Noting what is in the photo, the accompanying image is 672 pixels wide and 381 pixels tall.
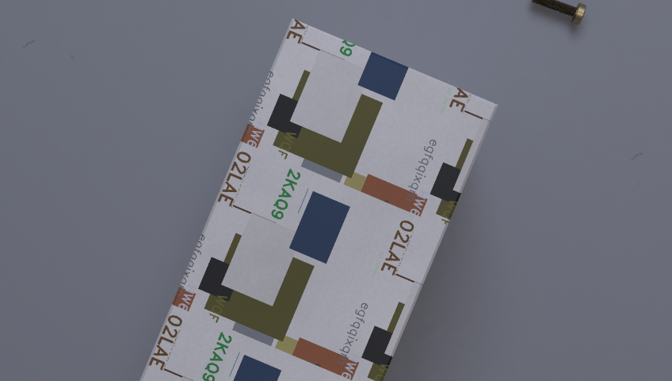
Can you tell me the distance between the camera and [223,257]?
0.35m

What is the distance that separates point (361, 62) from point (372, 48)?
3.12 inches

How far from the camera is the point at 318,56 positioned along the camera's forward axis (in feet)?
1.16

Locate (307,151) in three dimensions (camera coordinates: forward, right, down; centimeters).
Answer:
(35.2, -0.9, -1.2)

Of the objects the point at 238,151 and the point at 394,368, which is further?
the point at 394,368

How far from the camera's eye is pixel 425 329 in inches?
16.88

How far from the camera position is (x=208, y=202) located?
42.9 centimetres

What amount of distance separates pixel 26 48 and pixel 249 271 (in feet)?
0.46

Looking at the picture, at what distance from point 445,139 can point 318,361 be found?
76mm

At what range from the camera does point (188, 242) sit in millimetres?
429

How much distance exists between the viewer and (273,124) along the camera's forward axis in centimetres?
35.2

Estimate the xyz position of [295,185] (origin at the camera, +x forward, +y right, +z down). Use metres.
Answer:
(0.352, -0.012, -0.002)

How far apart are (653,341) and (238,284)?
0.547 ft

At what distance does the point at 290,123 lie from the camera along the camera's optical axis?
0.35m

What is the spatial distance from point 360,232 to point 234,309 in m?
0.04

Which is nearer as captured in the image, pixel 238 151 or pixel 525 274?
pixel 238 151

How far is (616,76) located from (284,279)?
0.516 feet

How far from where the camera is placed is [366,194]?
0.35 metres

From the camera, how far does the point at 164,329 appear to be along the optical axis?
0.35m

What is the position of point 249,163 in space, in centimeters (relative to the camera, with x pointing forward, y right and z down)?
(35.2, -2.6, -0.8)

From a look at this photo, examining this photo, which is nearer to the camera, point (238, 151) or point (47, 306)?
point (238, 151)
